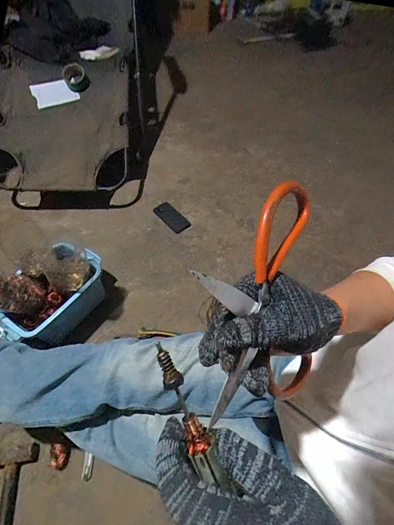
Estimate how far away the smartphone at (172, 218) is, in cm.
106.5
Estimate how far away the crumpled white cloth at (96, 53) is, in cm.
98.0
